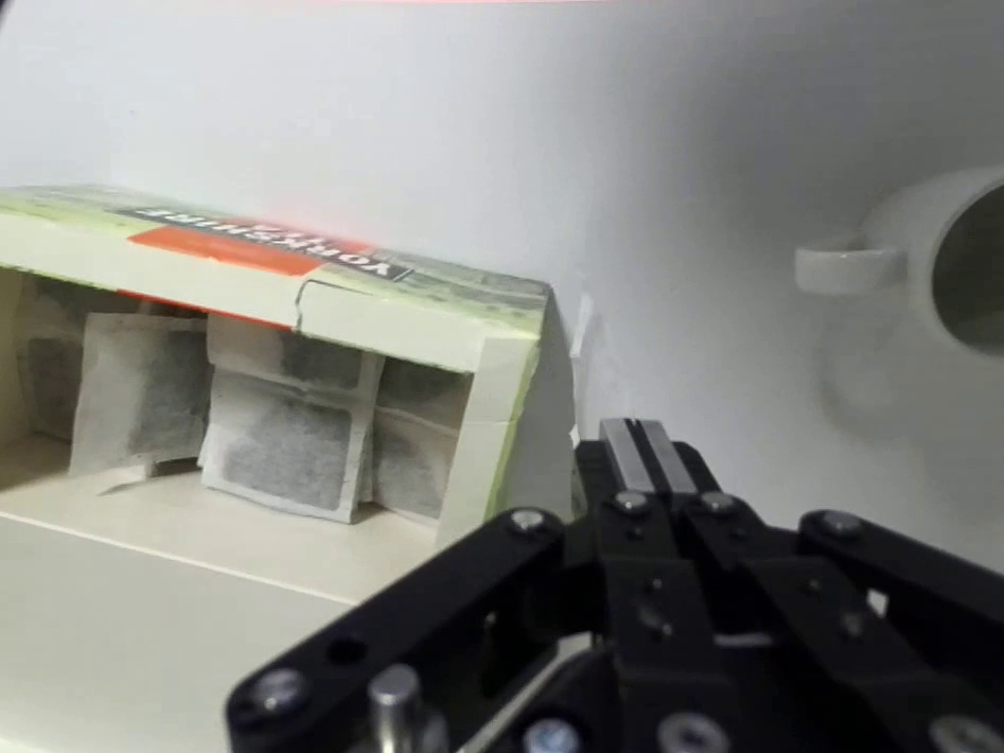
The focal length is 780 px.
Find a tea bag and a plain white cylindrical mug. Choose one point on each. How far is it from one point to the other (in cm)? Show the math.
Tea bag: at (144, 367), depth ≈ 35.6 cm
Plain white cylindrical mug: at (1002, 242), depth ≈ 33.6 cm
Difference across the image ≈ 38.4 cm
Depth difference = 35.6 − 33.6 = 2.0 cm
Distance = √(difference across the image² + depth difference²) = √(38.4² + 2.0²) = 38.5 cm
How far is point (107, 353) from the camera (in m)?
0.338
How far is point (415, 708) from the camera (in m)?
0.087
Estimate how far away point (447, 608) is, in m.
0.101
